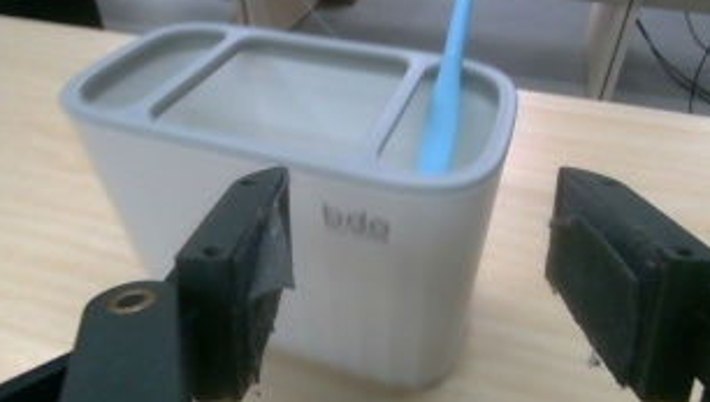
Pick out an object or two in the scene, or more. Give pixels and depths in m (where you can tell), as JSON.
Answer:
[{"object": "blue toothbrush", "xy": [453, 42]}, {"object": "holder", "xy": [384, 275], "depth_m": 0.157}]

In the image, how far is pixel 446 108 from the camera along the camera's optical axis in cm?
17.1

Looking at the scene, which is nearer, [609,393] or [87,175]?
[609,393]

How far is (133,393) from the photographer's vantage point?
0.054 m

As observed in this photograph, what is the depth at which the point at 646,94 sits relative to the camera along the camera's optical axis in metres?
1.525

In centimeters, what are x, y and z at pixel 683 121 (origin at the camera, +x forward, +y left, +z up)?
(35.0, -23.8, 5.7)

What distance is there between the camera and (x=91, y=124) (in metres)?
0.161

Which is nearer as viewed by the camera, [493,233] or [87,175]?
[493,233]

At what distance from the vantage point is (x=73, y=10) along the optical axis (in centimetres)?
129.8

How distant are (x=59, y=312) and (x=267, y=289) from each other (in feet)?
0.681

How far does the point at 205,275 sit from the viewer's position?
0.228 feet

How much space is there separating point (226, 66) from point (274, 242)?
13.2cm

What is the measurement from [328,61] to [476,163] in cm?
8.9

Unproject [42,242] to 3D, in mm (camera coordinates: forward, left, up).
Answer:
(278, 167, -22)

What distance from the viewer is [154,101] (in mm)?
166

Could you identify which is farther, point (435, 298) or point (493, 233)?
point (493, 233)

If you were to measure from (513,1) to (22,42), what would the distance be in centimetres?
208.8

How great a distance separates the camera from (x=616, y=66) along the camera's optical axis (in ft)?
4.653
